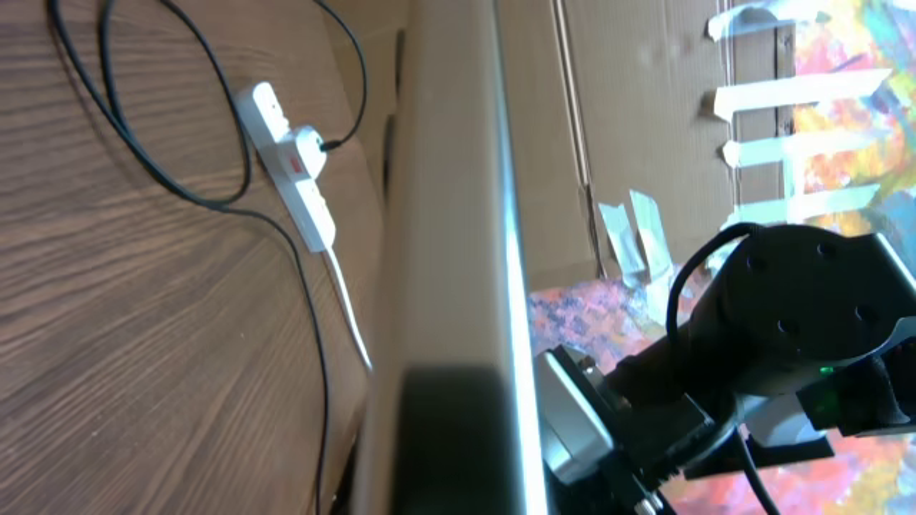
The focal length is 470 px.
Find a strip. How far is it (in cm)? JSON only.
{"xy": [850, 85], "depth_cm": 92.3}
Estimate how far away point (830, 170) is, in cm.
98.6
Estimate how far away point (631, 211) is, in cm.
101.3
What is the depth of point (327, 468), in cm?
50.5
